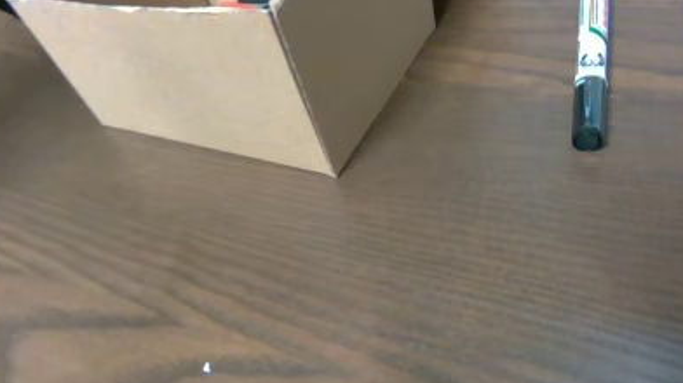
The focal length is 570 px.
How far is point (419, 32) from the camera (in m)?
0.334
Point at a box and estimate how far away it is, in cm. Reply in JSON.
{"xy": [260, 82], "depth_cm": 26.0}
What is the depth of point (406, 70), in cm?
33.4
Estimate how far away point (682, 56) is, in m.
0.285
